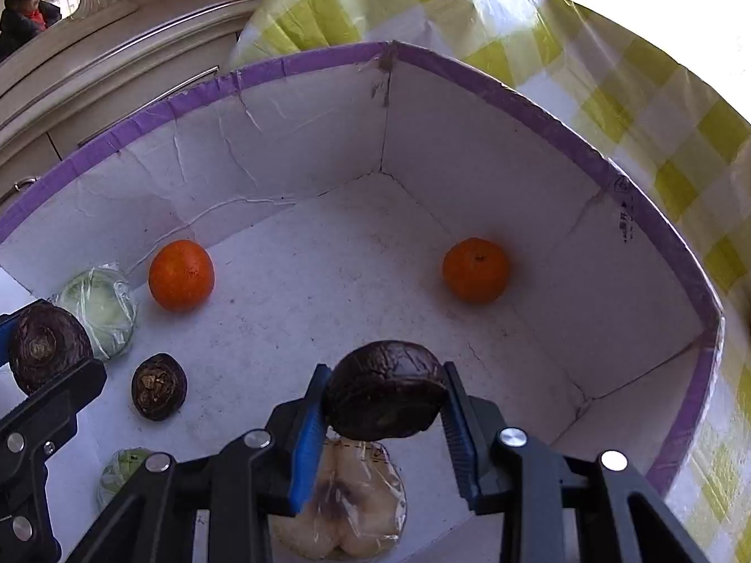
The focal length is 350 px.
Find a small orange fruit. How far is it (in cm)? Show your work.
Pixel: (476, 266)
Opposite edges: (443, 262), (507, 278)
Size in the image = √((507 − 443)² + (278 − 262)²) = 66 px
Actual size ≈ 4.0 cm
Distance from the camera = focal length × actual size ÷ size in the image = 350 × 4.0 ÷ 66 = 21.2 cm
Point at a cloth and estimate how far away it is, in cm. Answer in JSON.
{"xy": [464, 19], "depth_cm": 20.4}
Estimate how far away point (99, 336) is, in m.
0.157
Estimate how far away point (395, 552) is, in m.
0.141
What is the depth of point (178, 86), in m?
0.328
